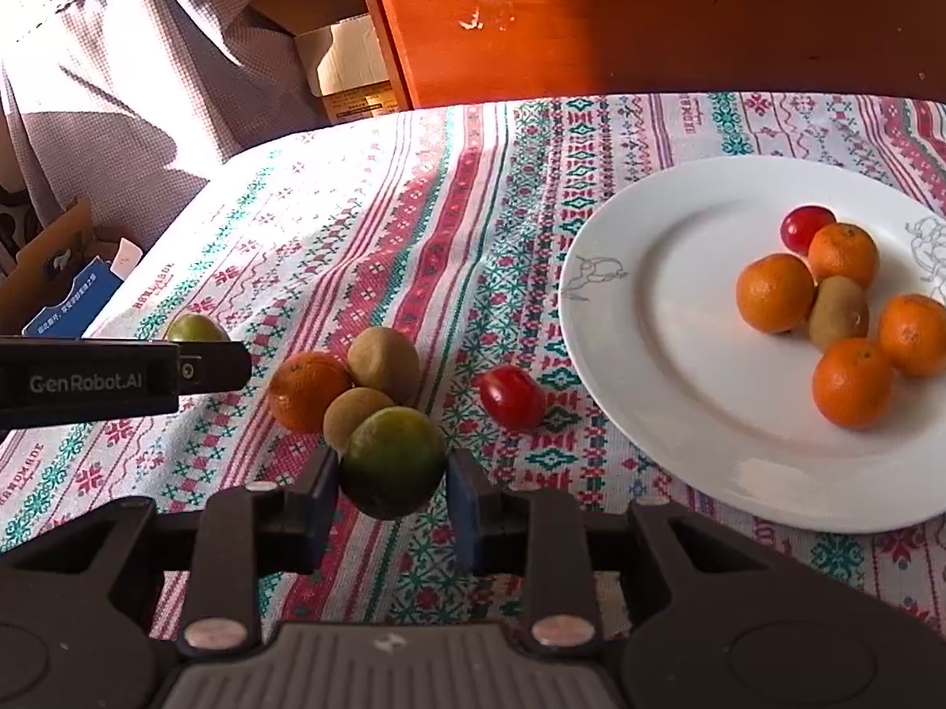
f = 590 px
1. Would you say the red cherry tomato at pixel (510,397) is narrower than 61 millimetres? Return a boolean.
True
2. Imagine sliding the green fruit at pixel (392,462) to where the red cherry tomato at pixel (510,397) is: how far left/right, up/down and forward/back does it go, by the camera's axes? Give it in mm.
Right by 40 millimetres, up by 7 millimetres, forward by 62 millimetres
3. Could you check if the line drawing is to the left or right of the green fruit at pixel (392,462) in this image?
Right
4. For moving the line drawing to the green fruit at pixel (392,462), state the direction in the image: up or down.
Down
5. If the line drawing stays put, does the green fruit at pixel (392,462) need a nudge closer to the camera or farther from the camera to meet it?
Farther
